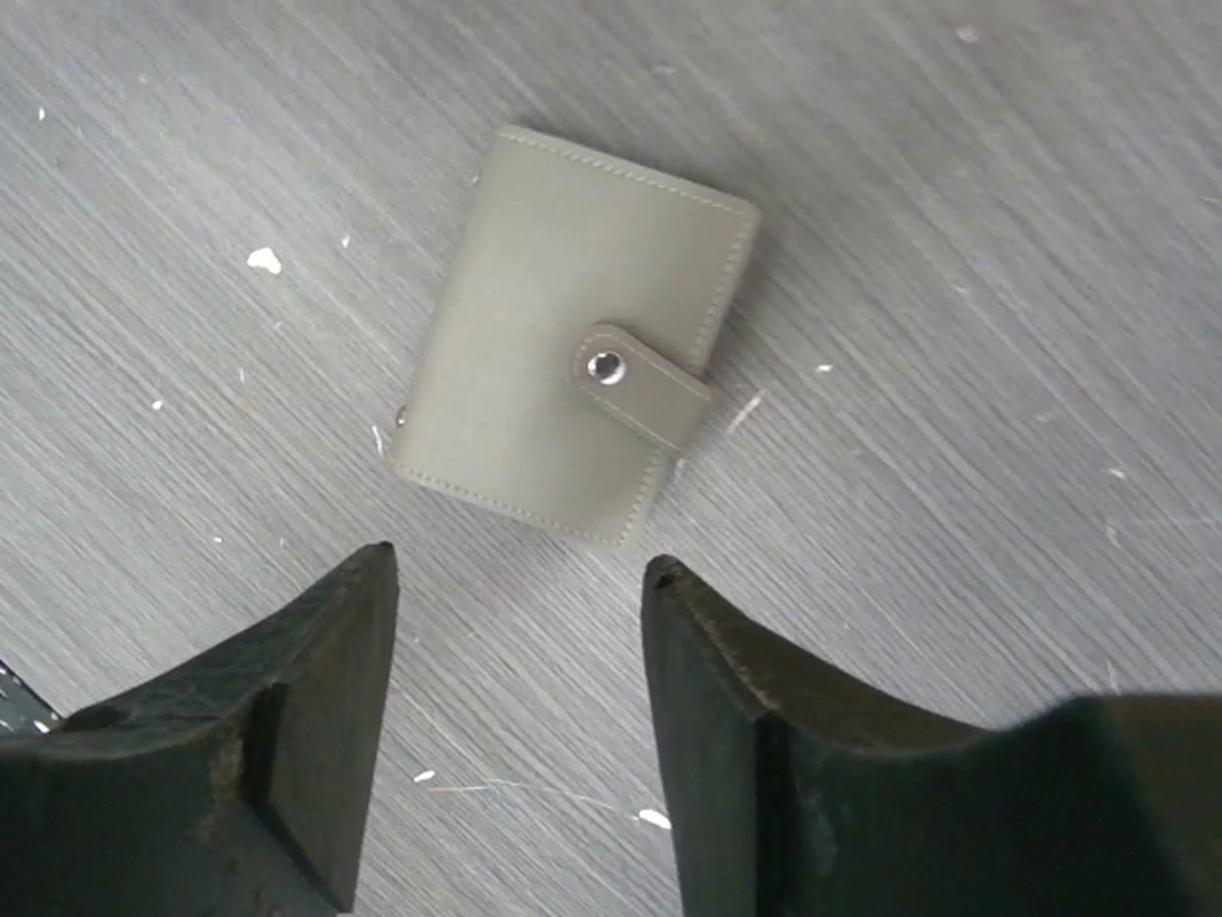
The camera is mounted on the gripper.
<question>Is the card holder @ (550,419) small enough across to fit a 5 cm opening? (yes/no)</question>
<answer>No</answer>
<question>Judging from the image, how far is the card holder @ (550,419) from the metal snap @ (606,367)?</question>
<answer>~2.2 cm</answer>
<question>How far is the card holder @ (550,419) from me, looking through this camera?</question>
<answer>~23.5 cm</answer>
